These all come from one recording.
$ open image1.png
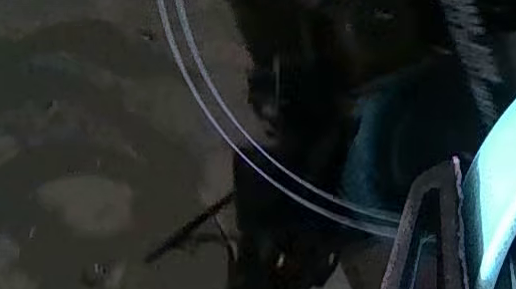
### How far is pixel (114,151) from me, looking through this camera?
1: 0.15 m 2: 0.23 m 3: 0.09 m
2: 0.23 m

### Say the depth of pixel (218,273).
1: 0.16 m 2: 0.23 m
2: 0.23 m

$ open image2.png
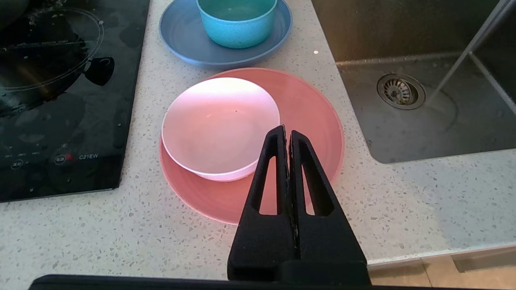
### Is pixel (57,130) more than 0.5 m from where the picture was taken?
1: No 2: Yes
1: No

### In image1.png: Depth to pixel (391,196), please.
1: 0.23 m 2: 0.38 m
1: 0.23 m

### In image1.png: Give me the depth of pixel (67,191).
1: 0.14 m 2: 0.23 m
2: 0.23 m

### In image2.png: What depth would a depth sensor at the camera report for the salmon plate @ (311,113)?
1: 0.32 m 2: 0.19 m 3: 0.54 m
1: 0.32 m

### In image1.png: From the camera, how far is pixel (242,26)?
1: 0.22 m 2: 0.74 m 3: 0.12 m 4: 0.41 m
1: 0.22 m

